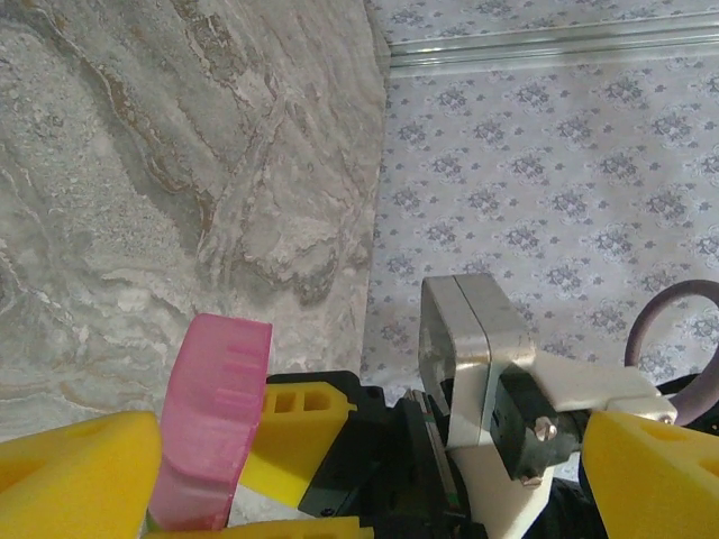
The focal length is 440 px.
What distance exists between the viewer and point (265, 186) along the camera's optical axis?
404 mm

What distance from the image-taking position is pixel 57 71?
0.721 ft

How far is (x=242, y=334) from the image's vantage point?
0.12 metres

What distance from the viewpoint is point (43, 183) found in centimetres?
21.7

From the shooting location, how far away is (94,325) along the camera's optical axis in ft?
0.82

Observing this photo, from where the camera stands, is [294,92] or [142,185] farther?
[294,92]

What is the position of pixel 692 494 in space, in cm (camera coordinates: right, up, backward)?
(4.8, -3.3, -6.4)

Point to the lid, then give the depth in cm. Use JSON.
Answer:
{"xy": [215, 427], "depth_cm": 10.0}

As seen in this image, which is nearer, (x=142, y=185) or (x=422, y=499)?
(x=422, y=499)

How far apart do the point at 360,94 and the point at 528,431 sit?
0.58m

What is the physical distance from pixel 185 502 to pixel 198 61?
11.67 inches

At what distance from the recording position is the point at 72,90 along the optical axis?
8.94 inches

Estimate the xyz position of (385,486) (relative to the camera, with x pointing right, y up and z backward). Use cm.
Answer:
(0.8, -8.3, -16.7)

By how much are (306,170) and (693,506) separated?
1.475ft

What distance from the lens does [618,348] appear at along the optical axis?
641mm

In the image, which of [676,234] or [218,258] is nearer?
[218,258]

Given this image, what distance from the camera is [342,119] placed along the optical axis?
0.55 metres

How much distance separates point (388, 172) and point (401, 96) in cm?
13.9
